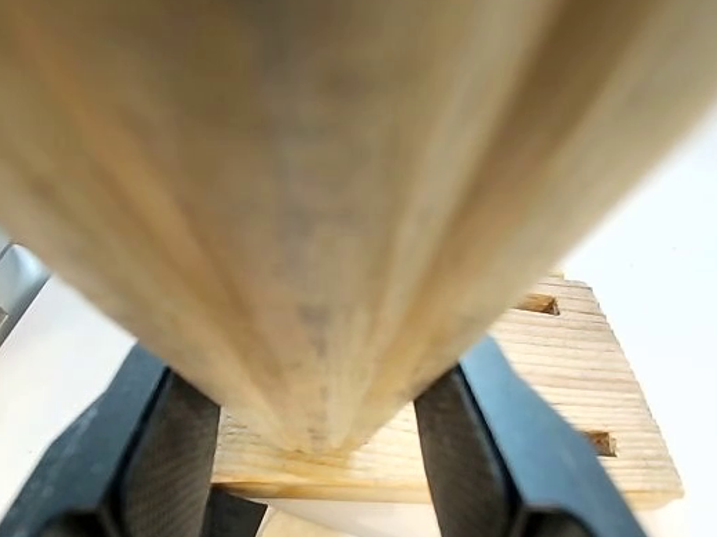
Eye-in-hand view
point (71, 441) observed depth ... 58 mm
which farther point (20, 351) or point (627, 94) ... Point (20, 351)
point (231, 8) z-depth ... 36 mm
